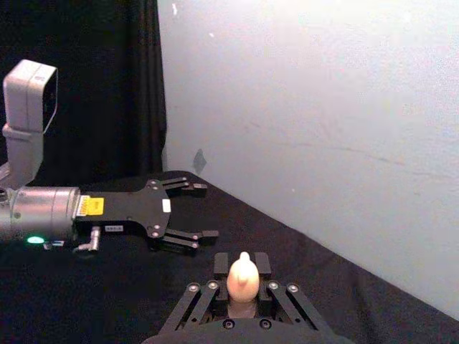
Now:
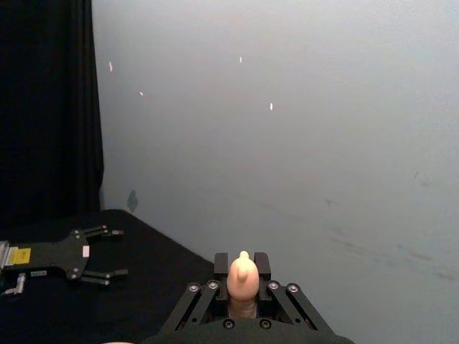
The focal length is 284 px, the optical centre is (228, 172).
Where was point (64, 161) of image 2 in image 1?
[128, 120]
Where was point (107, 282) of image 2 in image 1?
[195, 245]
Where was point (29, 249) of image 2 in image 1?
[102, 199]
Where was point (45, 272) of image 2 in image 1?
[121, 227]
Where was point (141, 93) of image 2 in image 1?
[211, 34]
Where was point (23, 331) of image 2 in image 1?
[101, 292]
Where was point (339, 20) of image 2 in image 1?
out of view
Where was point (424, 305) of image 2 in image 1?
out of view
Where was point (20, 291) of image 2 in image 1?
[95, 247]
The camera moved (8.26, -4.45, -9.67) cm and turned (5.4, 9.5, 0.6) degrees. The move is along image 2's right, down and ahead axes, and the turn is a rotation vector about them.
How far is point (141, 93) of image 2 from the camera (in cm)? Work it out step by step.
Same point in image 1: (211, 34)
Lens distortion: small
Without the rotation = (211, 34) rotated by (-5.4, -9.5, -0.6) degrees = (163, 63)
Shift in y = 63 − 93 = -30 px
Pixels from centre = 63 − 172 = -109 px
Depth = (focal length × move down − pixels from centre × move ahead) ÷ shift = (284 × (-4.45) − (-109) × (-9.67)) ÷ (-30) = (-1263.8 − 1054.03) ÷ (-30) = -2317.83 ÷ (-30) = 77.3 cm
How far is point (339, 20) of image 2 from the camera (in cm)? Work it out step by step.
Same point in image 1: out of view, so can't triangulate
Estimated depth ≈ 40.2 cm
